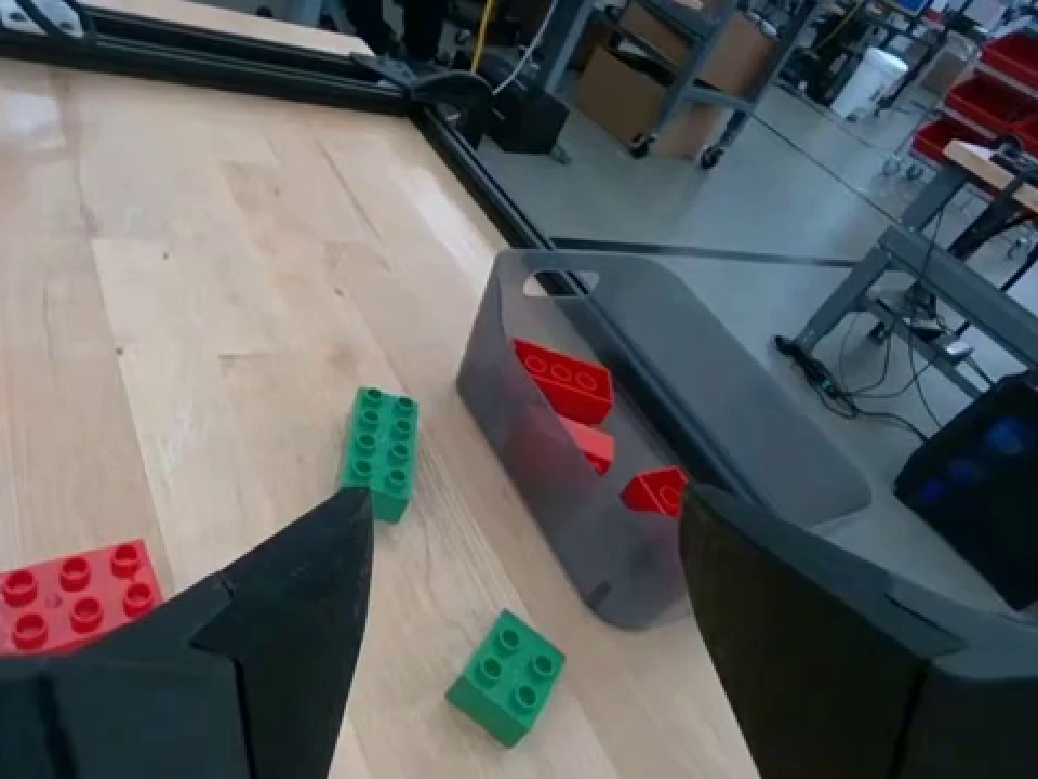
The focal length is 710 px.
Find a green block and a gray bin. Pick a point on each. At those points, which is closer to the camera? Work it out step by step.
Green block: pixel (502, 689), depth ~ 26.1 cm
Gray bin: pixel (703, 418), depth ~ 41.1 cm
Depths: 26.1 < 41.1
Closer to the camera: green block
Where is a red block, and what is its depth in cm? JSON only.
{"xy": [35, 609], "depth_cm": 22.3}
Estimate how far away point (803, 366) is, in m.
2.494
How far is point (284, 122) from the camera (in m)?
0.554
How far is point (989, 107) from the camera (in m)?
2.839
